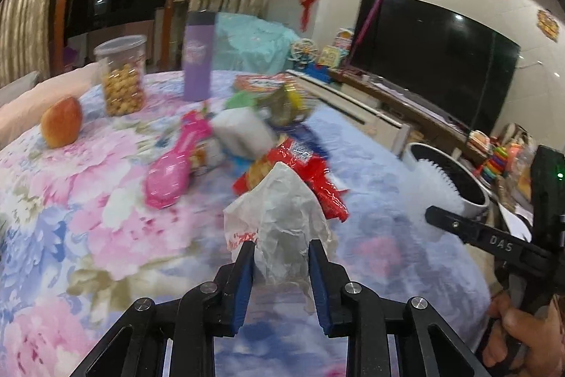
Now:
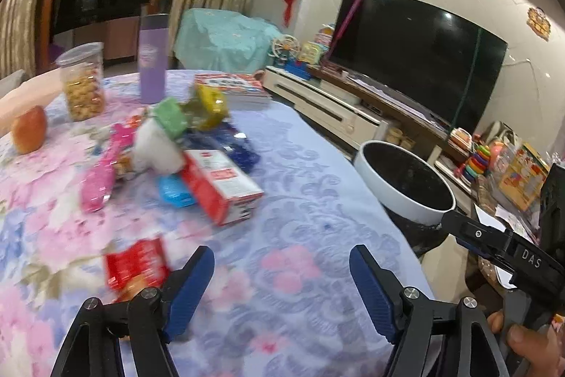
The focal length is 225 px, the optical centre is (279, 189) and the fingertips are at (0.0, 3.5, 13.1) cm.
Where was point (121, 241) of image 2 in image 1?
[206, 239]
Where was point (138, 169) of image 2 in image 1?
[212, 163]
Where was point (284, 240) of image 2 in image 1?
[366, 231]
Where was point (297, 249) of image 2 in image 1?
[380, 238]
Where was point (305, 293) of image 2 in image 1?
[394, 276]
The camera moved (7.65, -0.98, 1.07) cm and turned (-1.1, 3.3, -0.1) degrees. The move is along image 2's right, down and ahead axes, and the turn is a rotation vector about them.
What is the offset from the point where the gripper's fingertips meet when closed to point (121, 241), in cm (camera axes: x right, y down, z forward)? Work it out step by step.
In image 1: (206, 239)
Lens distortion: too large to triangulate
Estimated depth ≈ 17.0 cm
Right of the camera ≈ -15.0 cm
Down from the camera ≈ 5.0 cm
Offset = (right, down, depth) − fingertips = (-15.0, 5.0, 17.0) − (0.0, 3.5, 13.1) = (-15.0, 1.5, 3.9) cm
Between the fingers? no
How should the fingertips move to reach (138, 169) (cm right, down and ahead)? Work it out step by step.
In image 1: (212, 163)
Lens distortion: too large to triangulate
Estimated depth ≈ 22.3 cm
Right of the camera ≈ -16.4 cm
Down from the camera ≈ -2.3 cm
Offset = (right, down, depth) − fingertips = (-16.4, -2.3, 22.3) − (0.0, 3.5, 13.1) = (-16.4, -5.8, 9.2) cm
Between the fingers? no
